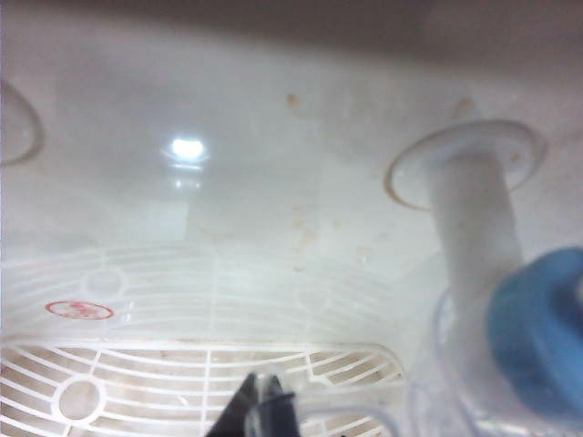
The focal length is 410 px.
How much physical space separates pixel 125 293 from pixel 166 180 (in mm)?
83

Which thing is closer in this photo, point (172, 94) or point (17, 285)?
point (172, 94)

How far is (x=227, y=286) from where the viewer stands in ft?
0.509

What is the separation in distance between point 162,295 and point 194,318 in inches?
1.25

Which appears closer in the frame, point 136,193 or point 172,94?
point 172,94

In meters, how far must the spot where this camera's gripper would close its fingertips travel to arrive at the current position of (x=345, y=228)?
0.047

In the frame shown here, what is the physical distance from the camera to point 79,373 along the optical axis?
0.209m

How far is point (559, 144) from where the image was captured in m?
0.086

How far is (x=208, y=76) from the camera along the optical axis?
7.1 centimetres

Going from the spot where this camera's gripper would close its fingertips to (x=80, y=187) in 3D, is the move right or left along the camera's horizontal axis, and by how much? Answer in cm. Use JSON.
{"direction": "left", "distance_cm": 4.2}

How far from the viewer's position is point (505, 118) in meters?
0.079

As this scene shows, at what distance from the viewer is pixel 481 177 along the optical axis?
88 mm

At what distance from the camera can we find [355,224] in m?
0.115

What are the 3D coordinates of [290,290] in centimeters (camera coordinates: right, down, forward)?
(-0.4, 2.8, 16.2)

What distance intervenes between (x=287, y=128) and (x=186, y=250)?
6.3 centimetres

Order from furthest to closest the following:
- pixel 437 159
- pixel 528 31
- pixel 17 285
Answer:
pixel 17 285 → pixel 437 159 → pixel 528 31

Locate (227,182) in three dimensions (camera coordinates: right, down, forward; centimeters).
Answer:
(-1.7, -0.9, 9.6)

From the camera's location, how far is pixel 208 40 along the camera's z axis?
6.5 centimetres

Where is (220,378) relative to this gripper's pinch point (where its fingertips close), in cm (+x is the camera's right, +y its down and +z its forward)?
(-3.3, 4.7, 12.7)

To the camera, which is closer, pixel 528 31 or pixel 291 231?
pixel 528 31

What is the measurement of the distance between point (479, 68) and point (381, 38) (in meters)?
0.018

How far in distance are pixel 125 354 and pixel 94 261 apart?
0.104 metres

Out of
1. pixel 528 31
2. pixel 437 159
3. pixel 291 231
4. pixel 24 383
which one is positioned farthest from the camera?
pixel 24 383

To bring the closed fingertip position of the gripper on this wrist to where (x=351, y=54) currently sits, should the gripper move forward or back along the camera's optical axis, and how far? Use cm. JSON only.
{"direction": "back", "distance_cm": 2.7}

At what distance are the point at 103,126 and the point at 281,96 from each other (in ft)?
0.115

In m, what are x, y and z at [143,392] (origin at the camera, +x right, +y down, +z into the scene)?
(-0.080, 0.089, 0.213)

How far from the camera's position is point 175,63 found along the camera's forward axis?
0.224 feet
